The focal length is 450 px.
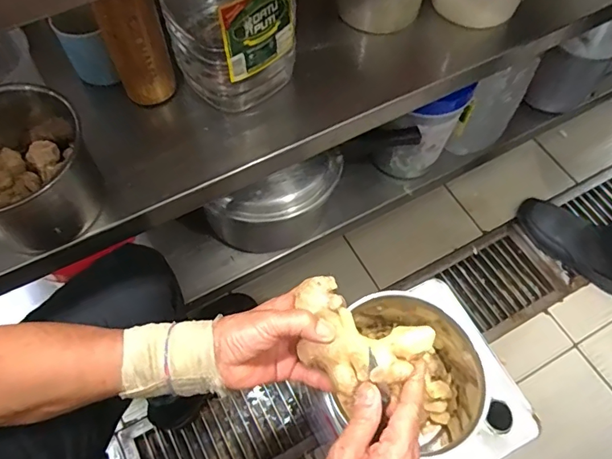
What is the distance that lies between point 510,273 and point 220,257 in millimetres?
703

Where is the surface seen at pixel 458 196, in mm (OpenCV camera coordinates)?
(389, -84, 1188)

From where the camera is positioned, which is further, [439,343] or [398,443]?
[439,343]

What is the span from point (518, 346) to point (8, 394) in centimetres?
97.9

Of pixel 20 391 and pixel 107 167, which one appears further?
pixel 107 167

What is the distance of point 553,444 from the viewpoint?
36.82 inches

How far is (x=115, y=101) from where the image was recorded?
24.08 inches

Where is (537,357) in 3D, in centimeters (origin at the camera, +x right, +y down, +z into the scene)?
(50.2, 27.9, 101.2)

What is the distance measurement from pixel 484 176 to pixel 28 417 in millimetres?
1141

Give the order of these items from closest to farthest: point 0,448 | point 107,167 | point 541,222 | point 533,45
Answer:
1. point 0,448
2. point 107,167
3. point 533,45
4. point 541,222

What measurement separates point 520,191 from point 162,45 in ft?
3.32

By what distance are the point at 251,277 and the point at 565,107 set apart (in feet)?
2.61

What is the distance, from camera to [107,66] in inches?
23.02

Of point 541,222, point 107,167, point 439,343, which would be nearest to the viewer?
point 107,167

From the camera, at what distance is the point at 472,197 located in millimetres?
1193

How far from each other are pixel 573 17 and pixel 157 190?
0.67 m

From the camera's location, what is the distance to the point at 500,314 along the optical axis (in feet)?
3.52

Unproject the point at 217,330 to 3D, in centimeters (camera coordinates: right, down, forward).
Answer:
(-8.5, 9.7, 43.2)

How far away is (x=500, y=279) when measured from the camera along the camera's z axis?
1108 mm

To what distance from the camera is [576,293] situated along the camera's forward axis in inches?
42.85

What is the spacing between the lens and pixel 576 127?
4.403ft

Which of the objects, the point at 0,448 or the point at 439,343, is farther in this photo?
the point at 439,343

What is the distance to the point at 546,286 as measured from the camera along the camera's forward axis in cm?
109.6
